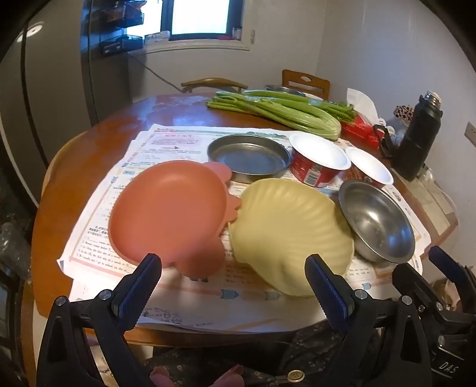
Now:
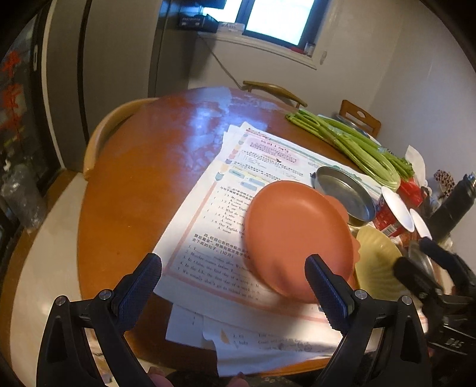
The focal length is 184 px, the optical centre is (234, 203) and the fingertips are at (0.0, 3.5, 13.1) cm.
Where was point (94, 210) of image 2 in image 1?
[39, 233]
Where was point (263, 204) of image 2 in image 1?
[133, 191]
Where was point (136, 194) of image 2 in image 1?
[62, 212]
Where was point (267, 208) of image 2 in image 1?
[136, 193]
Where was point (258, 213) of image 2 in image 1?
[127, 199]
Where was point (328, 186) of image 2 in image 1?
[231, 154]
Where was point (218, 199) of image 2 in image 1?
[109, 197]
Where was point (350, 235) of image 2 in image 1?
[226, 193]
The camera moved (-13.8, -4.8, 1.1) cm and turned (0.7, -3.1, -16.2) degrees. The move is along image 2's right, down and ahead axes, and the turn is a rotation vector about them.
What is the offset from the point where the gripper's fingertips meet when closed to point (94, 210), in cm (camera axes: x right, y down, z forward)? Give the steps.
Match in image 1: (39, 233)
Lens distortion: too large to triangulate
Depth ≈ 16.1 cm
Right of the camera ≈ -15.6 cm
Down from the camera ≈ 0.8 cm
From the fingertips = (right, down, depth) − fingertips = (-15.6, 0.8, 16.1) − (0.0, 3.5, 13.1) = (-15.6, -2.7, 3.0) cm
Between the fingers? no
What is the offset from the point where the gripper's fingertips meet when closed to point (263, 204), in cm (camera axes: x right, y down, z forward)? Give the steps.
Match in image 1: (133, 191)
Lens distortion: too large to triangulate
Depth ≈ 20.6 cm
Right of the camera = (x − centre x) × depth ÷ focal length = (263 − 234) × 20.6 ÷ 184 = 3.2 cm
Down from the camera = (y − centre y) × depth ÷ focal length = (204 − 203) × 20.6 ÷ 184 = 0.1 cm
From the fingertips = (right, down, depth) − fingertips = (3.2, 0.1, 20.6) − (0.0, 3.5, 13.1) = (3.2, -3.4, 7.5) cm
Between the fingers? no
